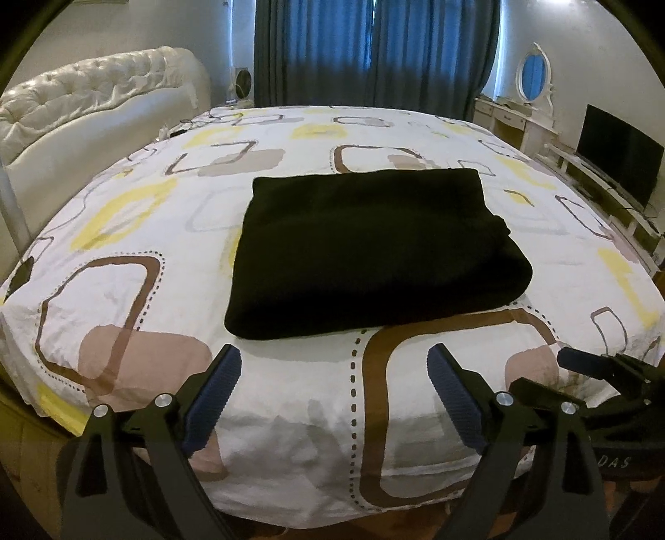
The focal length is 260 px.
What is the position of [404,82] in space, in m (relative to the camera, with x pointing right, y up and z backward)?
(0.806, 2.257, -2.235)

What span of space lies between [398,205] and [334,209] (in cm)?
7.7

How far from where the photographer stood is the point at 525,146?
1638 millimetres

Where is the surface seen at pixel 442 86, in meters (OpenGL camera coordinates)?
(1.293, 2.295, -2.216)

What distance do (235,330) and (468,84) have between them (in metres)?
3.558

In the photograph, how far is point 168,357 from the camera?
19.5 cm

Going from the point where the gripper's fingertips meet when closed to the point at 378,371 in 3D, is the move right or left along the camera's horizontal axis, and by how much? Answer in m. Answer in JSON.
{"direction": "right", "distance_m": 0.037}

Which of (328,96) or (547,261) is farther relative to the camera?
(328,96)

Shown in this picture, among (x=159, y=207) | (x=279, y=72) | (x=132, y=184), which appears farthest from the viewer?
(x=279, y=72)

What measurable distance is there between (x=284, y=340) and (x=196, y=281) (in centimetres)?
13.7

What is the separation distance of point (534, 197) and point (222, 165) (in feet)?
2.662

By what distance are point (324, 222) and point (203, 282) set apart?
0.154 metres

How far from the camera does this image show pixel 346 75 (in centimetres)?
220.4

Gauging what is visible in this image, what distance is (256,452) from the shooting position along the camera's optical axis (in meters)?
0.170

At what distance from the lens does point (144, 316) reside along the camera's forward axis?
224mm

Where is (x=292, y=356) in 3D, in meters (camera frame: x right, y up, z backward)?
(-0.035, -0.066, -0.206)

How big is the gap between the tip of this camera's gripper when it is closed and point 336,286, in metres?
0.075

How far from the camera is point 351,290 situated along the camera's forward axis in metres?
0.201

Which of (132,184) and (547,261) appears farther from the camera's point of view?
(132,184)

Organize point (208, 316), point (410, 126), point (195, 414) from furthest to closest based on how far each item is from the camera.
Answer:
1. point (410, 126)
2. point (208, 316)
3. point (195, 414)

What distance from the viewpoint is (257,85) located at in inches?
85.85

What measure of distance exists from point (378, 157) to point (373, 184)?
0.324m

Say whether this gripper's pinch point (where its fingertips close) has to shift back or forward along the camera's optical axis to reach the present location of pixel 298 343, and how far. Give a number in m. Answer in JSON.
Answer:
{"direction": "forward", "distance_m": 0.084}

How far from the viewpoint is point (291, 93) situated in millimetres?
2338

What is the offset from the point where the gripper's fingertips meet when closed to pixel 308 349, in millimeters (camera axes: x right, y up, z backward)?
(-22, -26, -80)

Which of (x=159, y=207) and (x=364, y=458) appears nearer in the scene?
(x=364, y=458)

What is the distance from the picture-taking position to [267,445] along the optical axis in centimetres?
17.1
